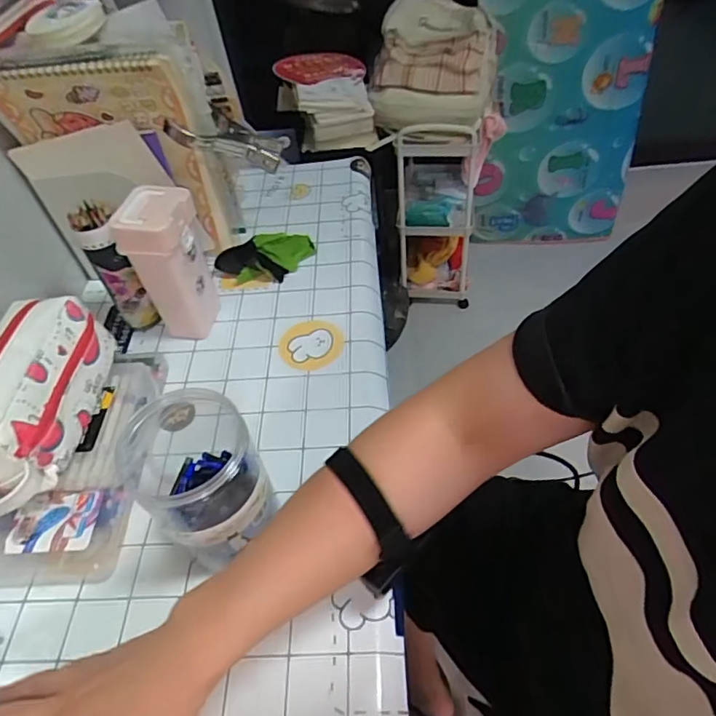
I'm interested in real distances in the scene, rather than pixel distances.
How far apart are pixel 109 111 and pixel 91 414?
34.3cm

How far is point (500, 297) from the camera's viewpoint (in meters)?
1.920

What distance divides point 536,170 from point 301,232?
1.250 m

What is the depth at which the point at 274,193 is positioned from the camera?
35.82 inches

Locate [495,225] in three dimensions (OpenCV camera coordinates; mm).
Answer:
(497, -478, 1949)

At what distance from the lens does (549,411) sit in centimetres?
35.4

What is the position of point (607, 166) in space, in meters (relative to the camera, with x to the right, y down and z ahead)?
(0.841, -0.647, 1.825)

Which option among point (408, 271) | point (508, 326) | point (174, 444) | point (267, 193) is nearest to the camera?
point (174, 444)

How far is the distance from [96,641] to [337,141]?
1.229 metres

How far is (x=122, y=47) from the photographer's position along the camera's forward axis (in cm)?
56.5

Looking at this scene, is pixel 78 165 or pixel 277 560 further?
pixel 78 165

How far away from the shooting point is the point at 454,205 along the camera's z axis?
163.3 cm

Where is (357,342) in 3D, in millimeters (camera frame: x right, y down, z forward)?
(0, -19, 668)

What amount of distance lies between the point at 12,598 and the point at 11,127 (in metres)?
0.506

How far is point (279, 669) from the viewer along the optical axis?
440mm

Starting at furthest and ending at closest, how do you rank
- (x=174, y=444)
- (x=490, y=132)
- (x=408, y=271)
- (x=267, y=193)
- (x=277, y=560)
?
1. (x=408, y=271)
2. (x=490, y=132)
3. (x=267, y=193)
4. (x=174, y=444)
5. (x=277, y=560)

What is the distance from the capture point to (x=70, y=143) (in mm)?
618

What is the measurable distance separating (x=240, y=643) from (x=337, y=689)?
0.419 ft

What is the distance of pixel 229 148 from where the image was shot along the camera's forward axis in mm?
672

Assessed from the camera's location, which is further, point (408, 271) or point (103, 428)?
point (408, 271)

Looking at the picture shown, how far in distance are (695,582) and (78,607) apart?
483 millimetres

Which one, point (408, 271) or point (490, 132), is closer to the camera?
point (490, 132)

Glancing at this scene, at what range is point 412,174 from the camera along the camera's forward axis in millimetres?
1802
